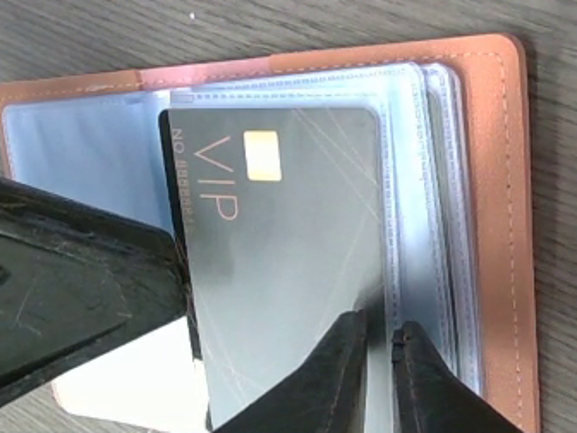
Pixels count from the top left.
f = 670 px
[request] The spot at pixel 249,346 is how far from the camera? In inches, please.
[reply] 6.5 inches from the camera.
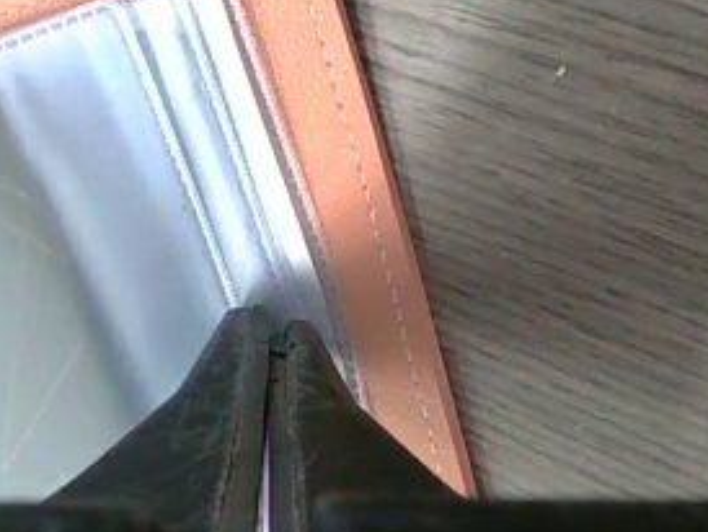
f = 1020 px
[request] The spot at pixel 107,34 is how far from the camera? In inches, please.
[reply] 5.6 inches from the camera.
